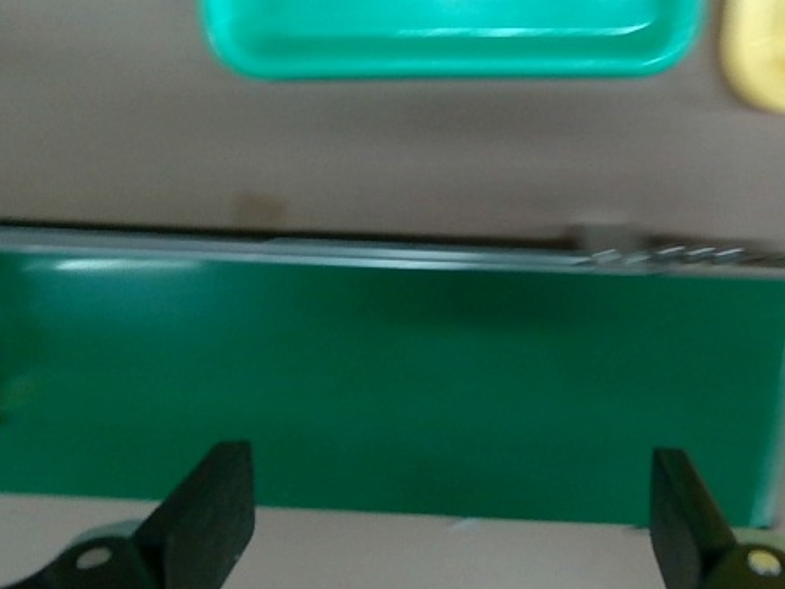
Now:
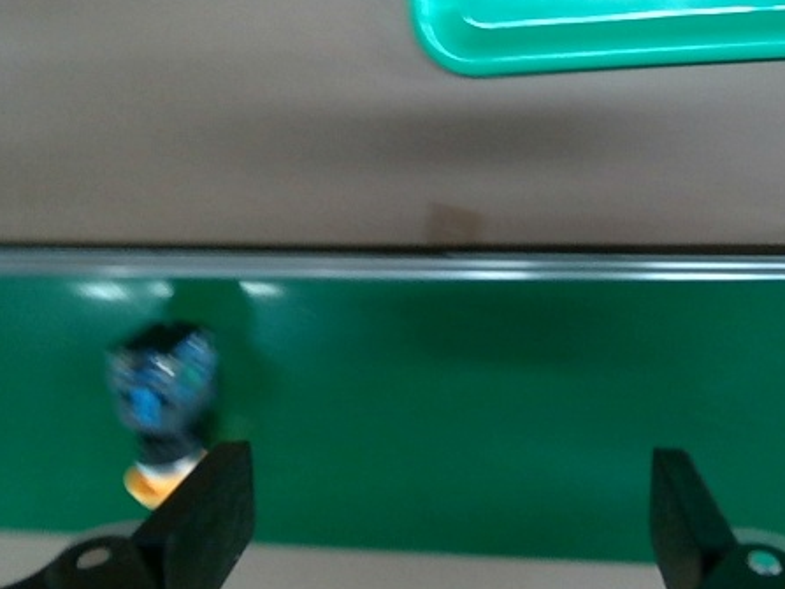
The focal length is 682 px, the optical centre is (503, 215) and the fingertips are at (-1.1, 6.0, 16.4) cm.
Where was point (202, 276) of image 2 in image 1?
out of view
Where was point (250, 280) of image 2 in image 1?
[26, 255]
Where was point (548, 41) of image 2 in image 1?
[335, 51]
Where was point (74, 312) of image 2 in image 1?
out of view
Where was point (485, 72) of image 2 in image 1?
[277, 76]
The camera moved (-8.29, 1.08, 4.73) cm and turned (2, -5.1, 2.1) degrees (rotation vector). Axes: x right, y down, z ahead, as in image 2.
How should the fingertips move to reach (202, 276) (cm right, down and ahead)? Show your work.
Same point in image 1: out of view, so can't triangulate
Depth by eye ≈ 31.1 cm
Right of the camera = (x − centre x) × depth / focal length = (202 − 503) × 31.1 / 682 = -13.7 cm
Down from the camera = (y − centre y) × depth / focal length = (276 − 215) × 31.1 / 682 = 2.8 cm
Offset = (right, down, depth) − fingertips = (-13.7, 2.8, 31.1) − (-1.1, 6.0, 16.4) = (-12.6, -3.2, 14.7) cm
Between the fingers? no
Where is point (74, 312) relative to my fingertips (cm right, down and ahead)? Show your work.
Same point in image 1: out of view, so can't triangulate
Depth by eye ≈ 32.5 cm
Right of the camera ≈ -20.7 cm
Down from the camera ≈ 4.6 cm
Offset = (right, down, depth) − fingertips = (-20.7, 4.6, 32.5) − (-1.1, 6.0, 16.4) = (-19.6, -1.4, 16.1) cm
Between the fingers? no
